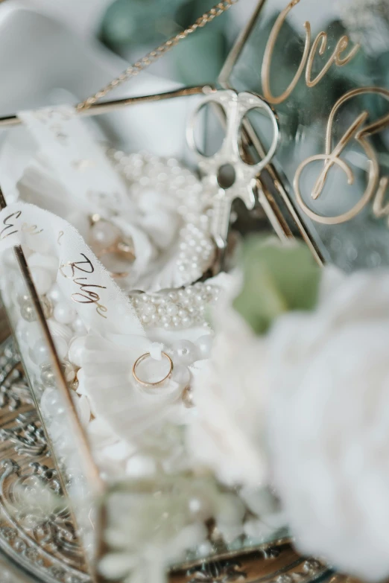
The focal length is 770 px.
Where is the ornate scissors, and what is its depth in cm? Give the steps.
Position in the image: (231, 158)
Opposite edges: (219, 249), (238, 94)
Apparent span = sqrt((238 - 219)^2 + (249 - 94)^2) = 156 px
Physical span: about 9.3 cm
Depth = focal length * physical span / apparent span = 770 * 9.3 / 156 = 45.9 cm
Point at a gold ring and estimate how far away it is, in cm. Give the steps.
Position in the image: (151, 383)
Opposite edges: (133, 372), (173, 367)
Apparent span = sqrt((173 - 133)^2 + (372 - 367)^2) = 40 px
Physical span: about 1.9 cm
Depth = focal length * physical span / apparent span = 770 * 1.9 / 40 = 36.6 cm
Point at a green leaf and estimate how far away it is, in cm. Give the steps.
Position in the image: (276, 281)
Opposite edges: (249, 323), (299, 243)
Apparent span = sqrt((299 - 249)^2 + (323 - 243)^2) = 94 px
Physical span: about 3.4 cm
Depth = focal length * physical span / apparent span = 770 * 3.4 / 94 = 27.9 cm
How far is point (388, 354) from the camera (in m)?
0.258
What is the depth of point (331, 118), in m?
0.416
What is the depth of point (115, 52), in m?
0.570
